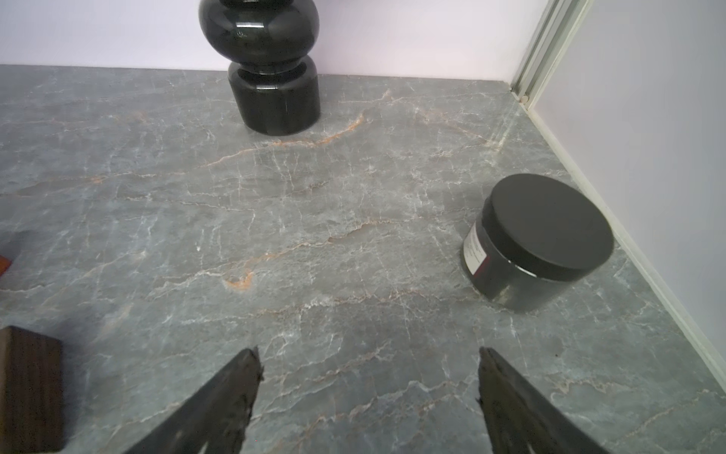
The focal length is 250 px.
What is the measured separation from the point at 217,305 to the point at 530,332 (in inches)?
8.40

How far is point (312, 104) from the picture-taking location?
0.277 metres

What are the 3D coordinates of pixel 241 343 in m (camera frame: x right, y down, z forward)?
(-0.078, 0.072, 0.162)

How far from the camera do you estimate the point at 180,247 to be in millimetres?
202

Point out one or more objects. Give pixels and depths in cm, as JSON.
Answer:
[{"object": "black jar", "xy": [537, 239], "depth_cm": 14.5}, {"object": "vase", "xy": [270, 79], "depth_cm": 24.5}]

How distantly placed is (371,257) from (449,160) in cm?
13.9

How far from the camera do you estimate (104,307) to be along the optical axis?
0.173 meters

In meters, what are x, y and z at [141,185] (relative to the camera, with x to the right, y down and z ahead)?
(-0.208, -0.031, 0.238)

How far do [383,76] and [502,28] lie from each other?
0.576 ft

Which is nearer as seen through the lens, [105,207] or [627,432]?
[627,432]

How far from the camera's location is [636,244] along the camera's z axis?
248mm

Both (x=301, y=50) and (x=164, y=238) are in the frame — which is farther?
(x=301, y=50)

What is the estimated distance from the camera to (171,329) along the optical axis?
0.543ft

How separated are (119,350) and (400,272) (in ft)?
0.616

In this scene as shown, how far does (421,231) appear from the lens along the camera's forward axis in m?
0.216

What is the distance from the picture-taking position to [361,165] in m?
0.261

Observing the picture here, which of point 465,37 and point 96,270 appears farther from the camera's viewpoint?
point 465,37

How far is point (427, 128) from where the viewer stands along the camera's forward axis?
301 mm
